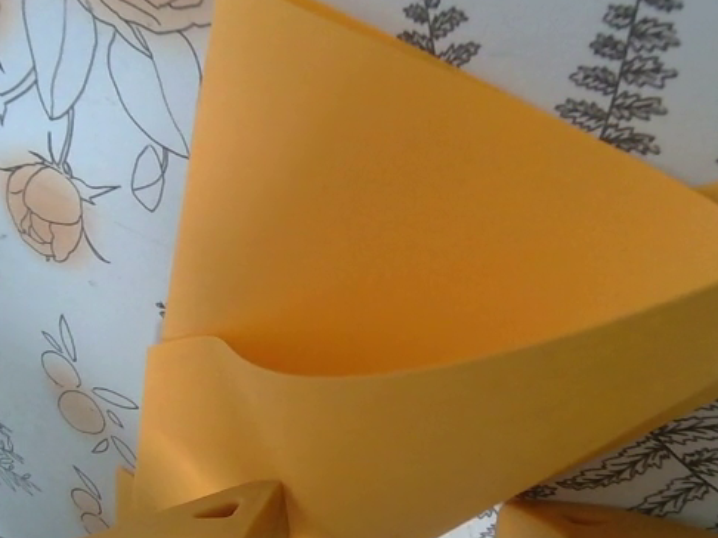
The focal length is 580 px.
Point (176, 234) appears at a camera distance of 9.0 cm.
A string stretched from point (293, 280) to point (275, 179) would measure 1.4 cm.
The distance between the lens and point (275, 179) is 7.6 cm.
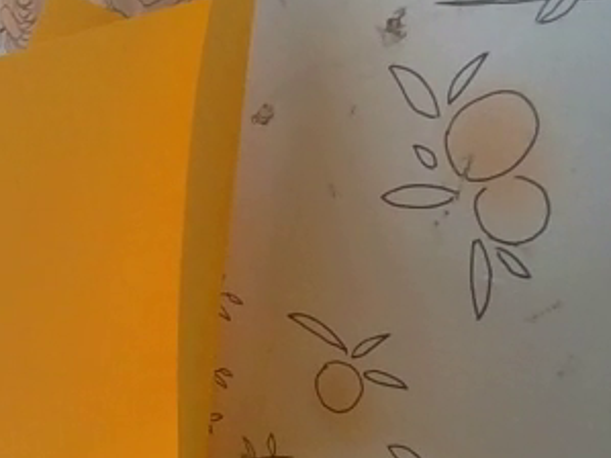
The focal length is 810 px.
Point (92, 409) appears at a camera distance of 11.9 cm.
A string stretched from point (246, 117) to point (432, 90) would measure 3.4 cm.
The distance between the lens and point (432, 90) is 11.5 cm.
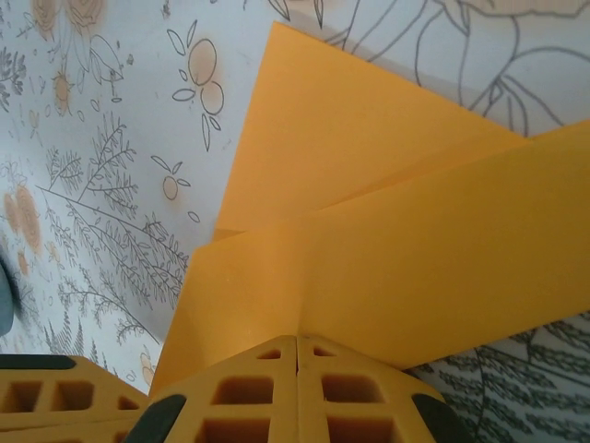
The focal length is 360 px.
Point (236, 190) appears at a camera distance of 9.7 cm.
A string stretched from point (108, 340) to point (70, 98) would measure 11.9 cm.
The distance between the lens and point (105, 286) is 17.4 cm.
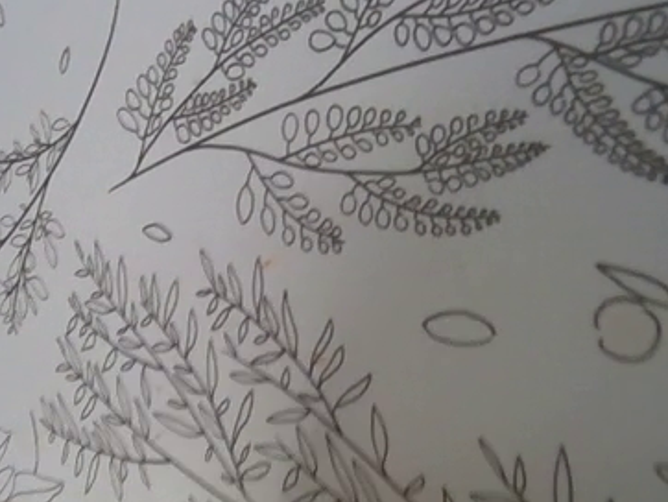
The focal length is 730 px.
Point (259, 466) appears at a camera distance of 9.6 cm.
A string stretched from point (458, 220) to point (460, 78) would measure 1.5 cm.
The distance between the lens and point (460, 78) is 7.8 cm.
